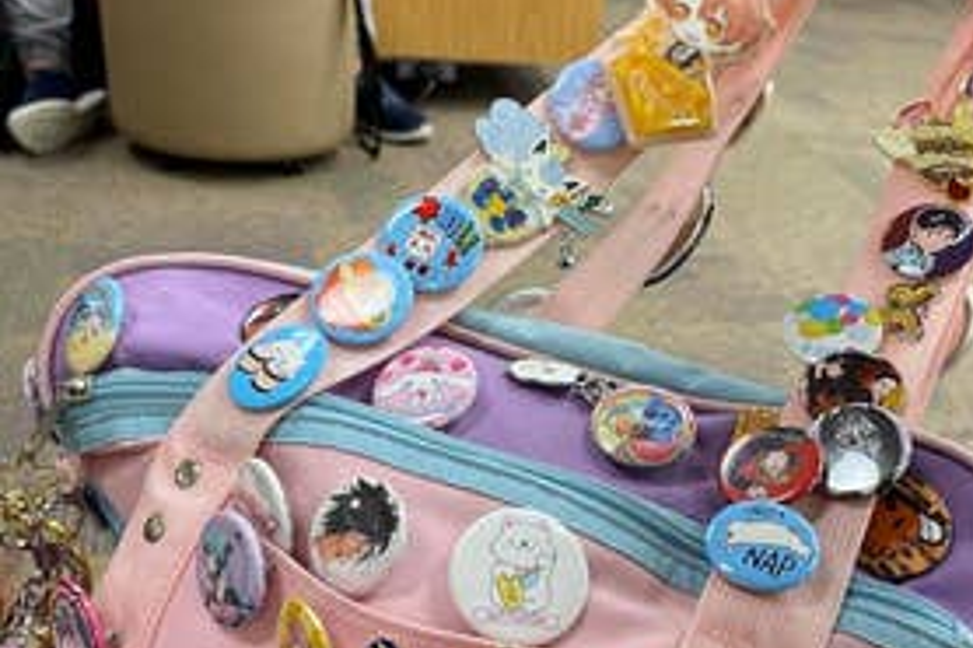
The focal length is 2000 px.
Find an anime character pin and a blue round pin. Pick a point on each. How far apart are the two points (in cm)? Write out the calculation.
Anime character pin: at (684, 43), depth ≈ 65.1 cm
Blue round pin: at (761, 544), depth ≈ 59.3 cm
Difference across the image ≈ 16.3 cm
Depth difference = 65.1 - 59.3 = 5.8 cm
Total distance = √(difference across the image² + depth difference²) = √(16.3² + 5.8²) = 17.3 cm
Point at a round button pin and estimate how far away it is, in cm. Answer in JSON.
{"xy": [519, 576], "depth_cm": 60.5}
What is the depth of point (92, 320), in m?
0.673
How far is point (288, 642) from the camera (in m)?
0.619
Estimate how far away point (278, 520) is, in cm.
62.7
